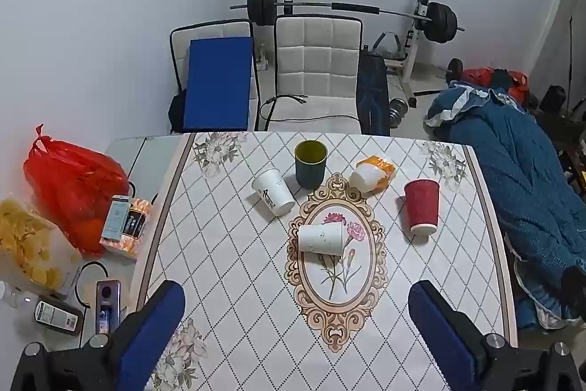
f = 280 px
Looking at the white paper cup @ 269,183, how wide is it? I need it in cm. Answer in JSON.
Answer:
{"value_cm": 6.1}
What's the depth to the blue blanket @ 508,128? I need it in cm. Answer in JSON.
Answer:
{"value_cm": 126.6}
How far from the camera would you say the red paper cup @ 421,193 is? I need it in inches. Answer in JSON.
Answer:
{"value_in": 22.3}
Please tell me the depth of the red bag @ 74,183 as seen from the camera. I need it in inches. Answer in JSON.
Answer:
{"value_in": 19.2}
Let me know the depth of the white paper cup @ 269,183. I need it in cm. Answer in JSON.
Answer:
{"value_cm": 59.3}
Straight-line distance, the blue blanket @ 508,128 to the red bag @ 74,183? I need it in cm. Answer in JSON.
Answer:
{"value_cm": 202.1}
